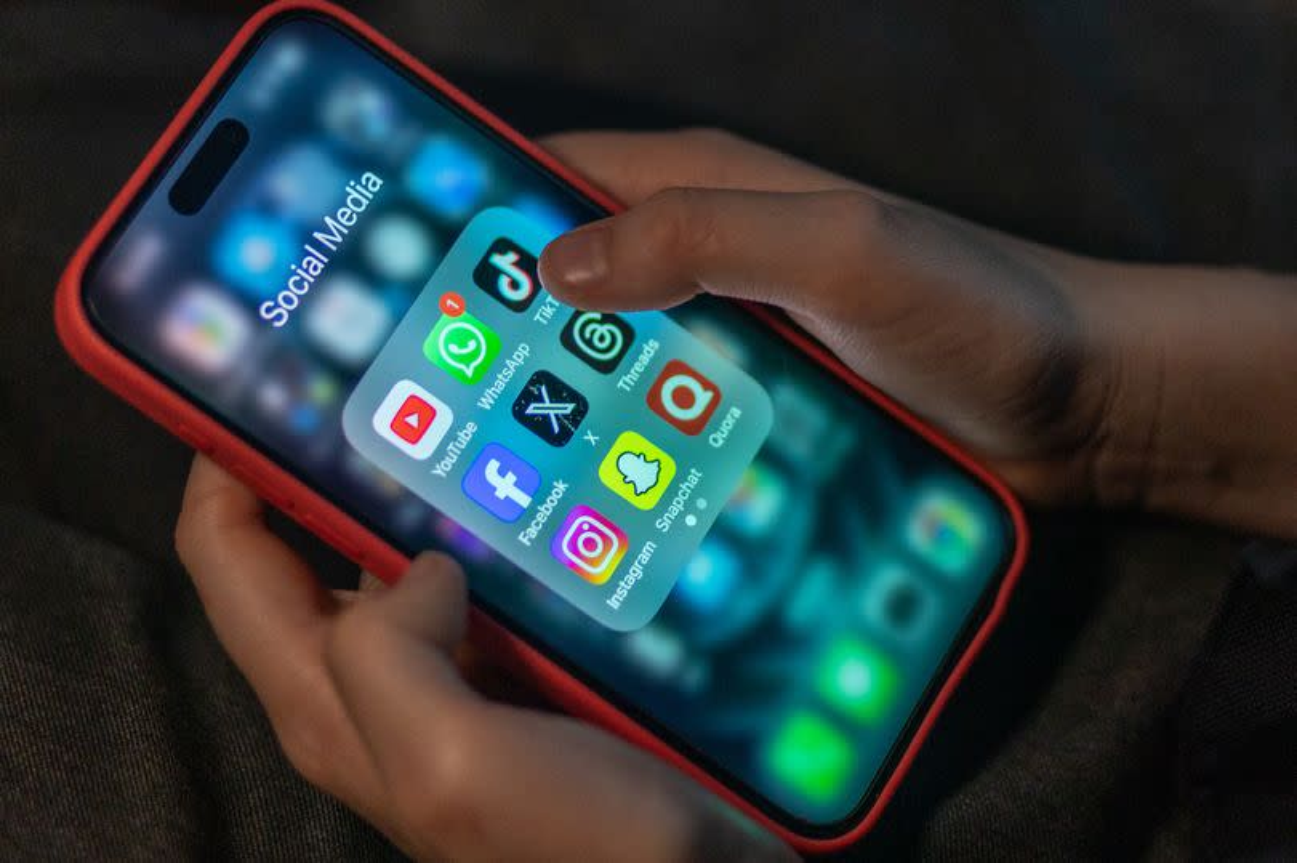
### Guess the length of the phone screen at pixel (559, 423). Use a full sentence.
The physical length of the phone screen at pixel (559, 423) comes to roughly 14.1 centimeters.

### Give me the range from the camera to the phone screen at pixel (559, 423). Use a full sentence.
Relative to the camera, the phone screen at pixel (559, 423) sits at a depth of 27.7 centimeters.

